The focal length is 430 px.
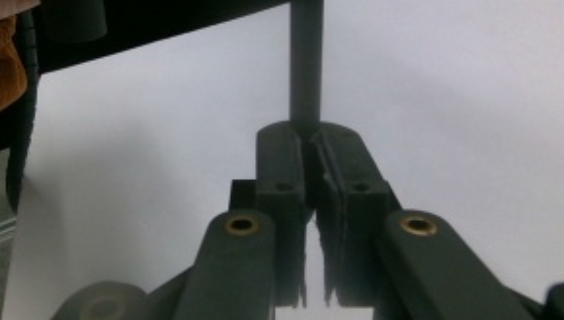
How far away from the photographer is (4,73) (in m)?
0.207

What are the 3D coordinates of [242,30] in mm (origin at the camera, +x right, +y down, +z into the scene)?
(-42, -141, 451)

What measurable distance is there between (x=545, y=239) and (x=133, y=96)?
32.3 cm

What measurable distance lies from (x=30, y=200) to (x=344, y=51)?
0.912 ft

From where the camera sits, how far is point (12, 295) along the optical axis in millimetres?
230

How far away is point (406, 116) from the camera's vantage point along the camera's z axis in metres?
0.296

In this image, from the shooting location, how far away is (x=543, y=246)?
20.6 centimetres

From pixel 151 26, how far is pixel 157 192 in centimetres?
58.5

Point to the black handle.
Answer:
[305, 36]

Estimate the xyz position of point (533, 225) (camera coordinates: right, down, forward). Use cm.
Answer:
(12.5, 3.2, 21.6)

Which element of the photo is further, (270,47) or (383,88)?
(270,47)

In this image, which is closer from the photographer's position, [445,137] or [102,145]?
[445,137]

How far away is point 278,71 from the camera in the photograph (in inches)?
14.61

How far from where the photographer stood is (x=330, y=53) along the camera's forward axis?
381 mm

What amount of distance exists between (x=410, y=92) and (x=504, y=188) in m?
0.107

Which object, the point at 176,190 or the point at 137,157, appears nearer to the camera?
the point at 176,190

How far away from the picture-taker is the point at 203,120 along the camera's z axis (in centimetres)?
33.0

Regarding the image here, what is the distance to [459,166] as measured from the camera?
0.831 feet
